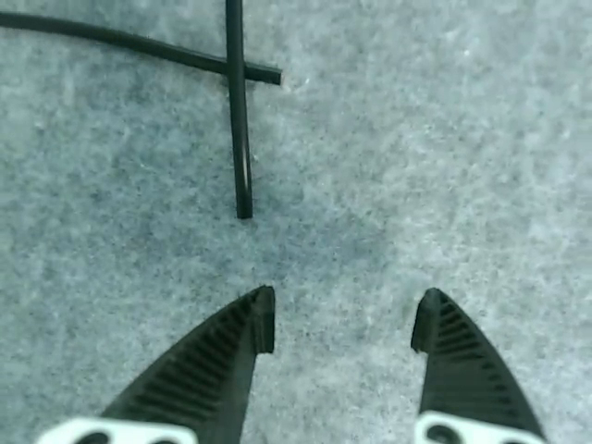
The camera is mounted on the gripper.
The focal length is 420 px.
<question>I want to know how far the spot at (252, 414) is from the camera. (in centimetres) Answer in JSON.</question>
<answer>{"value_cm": 14.9}</answer>
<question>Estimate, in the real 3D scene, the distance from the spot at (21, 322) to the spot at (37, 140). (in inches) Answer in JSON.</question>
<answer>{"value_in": 2.6}</answer>
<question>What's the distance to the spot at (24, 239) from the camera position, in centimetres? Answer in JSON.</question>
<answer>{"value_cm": 15.1}</answer>
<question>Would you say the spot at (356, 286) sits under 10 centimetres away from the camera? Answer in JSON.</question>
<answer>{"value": false}</answer>
